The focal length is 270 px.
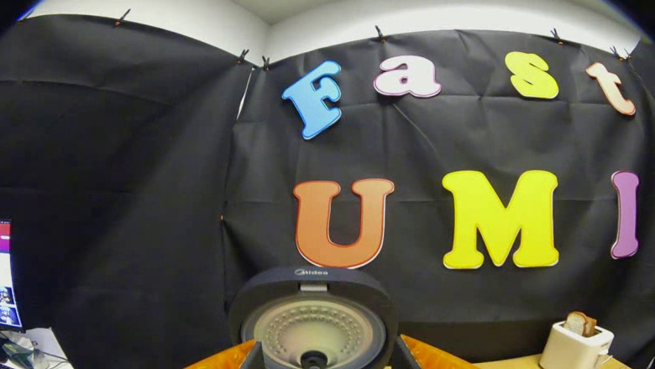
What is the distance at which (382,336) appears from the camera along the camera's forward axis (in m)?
0.278

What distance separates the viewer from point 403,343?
0.378 ft

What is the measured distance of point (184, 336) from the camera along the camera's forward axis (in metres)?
0.676

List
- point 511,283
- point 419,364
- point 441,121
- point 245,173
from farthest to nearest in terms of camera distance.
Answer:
point 245,173
point 441,121
point 511,283
point 419,364

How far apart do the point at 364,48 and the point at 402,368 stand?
3.613 ft

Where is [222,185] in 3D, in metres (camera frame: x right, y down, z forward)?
(-0.386, -0.007, 0.936)

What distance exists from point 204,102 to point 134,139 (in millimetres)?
323

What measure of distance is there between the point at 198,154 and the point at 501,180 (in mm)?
964

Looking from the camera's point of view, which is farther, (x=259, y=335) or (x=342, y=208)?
(x=342, y=208)

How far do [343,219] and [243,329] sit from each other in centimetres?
51.6

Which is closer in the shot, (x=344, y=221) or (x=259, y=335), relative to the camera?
(x=259, y=335)

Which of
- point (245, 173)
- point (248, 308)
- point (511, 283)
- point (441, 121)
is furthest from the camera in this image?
point (245, 173)

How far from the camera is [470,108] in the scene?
68.8 centimetres

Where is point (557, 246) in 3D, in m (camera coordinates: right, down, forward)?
(0.609, 0.148, 0.491)

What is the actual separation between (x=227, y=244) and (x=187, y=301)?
0.276 meters

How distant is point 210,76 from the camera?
3.047 ft

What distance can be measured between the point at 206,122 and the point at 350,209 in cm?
65.2

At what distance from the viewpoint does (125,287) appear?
59.1 cm

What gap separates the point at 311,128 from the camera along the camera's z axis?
2.983 ft

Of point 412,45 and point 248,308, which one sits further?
point 412,45

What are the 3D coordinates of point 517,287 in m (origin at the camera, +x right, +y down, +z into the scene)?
(0.506, 0.281, 0.519)

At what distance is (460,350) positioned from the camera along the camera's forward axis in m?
0.539

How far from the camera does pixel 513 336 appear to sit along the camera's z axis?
0.491 m
